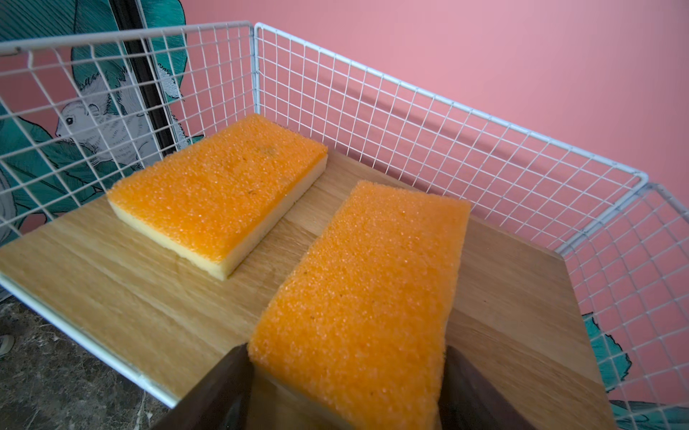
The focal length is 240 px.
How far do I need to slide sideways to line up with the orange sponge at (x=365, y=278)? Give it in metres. right 0.011
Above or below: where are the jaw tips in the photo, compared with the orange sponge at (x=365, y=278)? below
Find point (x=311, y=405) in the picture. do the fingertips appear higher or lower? higher
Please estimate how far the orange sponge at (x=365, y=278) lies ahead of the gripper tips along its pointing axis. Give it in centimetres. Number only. 2.2
